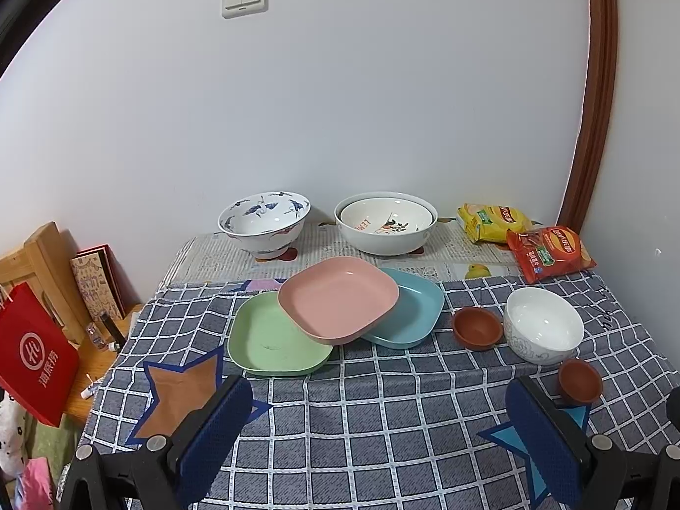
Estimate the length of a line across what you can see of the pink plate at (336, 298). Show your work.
Real size ≈ 13.4 cm
Edges: (301, 328), (373, 265)
Size in the image = √((373 - 301)² + (328 - 265)²) = 96 px
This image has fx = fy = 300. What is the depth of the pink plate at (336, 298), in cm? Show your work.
Depth = focal length · real size / size in the image = 300 · 13.4 / 96 = 41.9 cm
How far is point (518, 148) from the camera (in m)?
0.616
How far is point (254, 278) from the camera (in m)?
0.497
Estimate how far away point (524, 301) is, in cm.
41.1
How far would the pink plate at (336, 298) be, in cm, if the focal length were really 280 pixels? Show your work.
Depth = focal length · real size / size in the image = 280 · 13.4 / 96 = 39.1 cm
